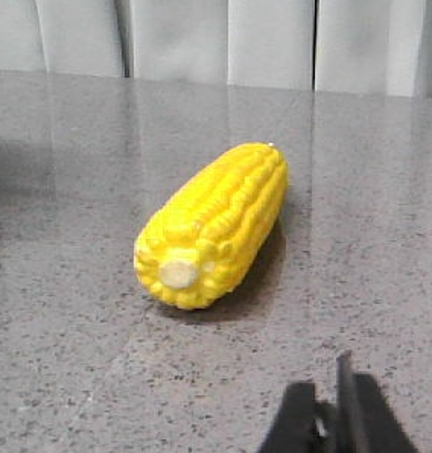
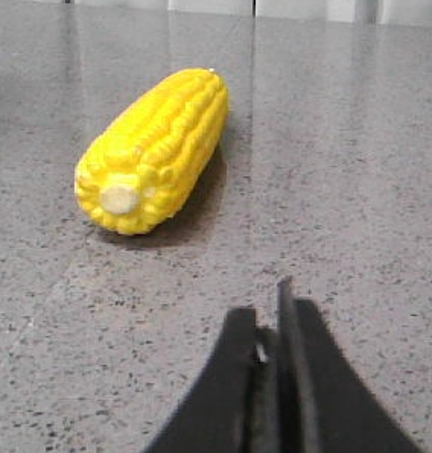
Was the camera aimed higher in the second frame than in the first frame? no
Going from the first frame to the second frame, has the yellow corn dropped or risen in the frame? risen
